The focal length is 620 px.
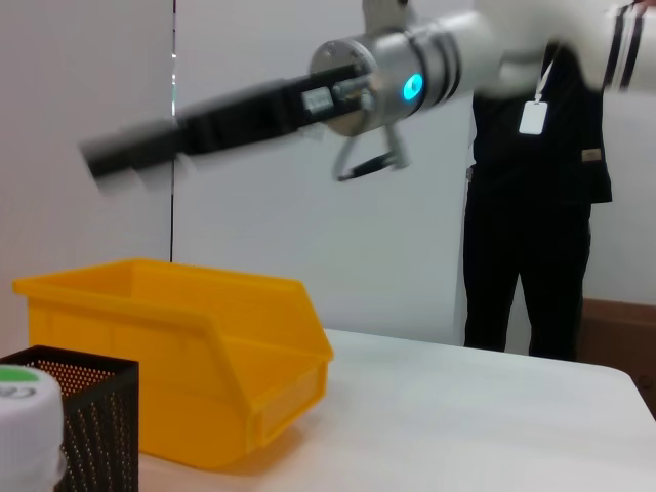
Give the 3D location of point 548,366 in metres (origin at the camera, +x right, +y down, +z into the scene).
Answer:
(0.263, 0.136, 0.728)

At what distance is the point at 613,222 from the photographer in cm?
254.1

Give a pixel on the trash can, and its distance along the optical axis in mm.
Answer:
(173, 358), 439 mm

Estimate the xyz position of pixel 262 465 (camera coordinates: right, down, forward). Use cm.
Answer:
(-4.3, 16.2, 46.8)

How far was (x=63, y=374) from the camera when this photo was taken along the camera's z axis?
0.366 metres

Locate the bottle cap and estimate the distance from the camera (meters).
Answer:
[27,409], 0.121 meters

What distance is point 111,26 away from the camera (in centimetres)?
71.9

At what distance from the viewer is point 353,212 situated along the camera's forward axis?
829mm

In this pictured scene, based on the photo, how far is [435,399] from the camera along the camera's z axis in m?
0.614

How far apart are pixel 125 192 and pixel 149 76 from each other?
0.504 feet

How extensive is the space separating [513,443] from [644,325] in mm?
2201

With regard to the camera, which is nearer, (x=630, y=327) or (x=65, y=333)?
(x=65, y=333)

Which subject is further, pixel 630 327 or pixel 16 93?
pixel 630 327

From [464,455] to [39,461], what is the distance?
431mm

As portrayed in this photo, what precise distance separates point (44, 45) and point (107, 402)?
0.441m

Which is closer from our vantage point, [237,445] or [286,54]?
[237,445]

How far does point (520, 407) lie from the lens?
0.602 meters

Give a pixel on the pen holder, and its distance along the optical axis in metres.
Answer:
[78,420], 0.301 metres

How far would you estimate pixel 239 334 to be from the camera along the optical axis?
1.845ft

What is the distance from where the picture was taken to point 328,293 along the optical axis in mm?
853
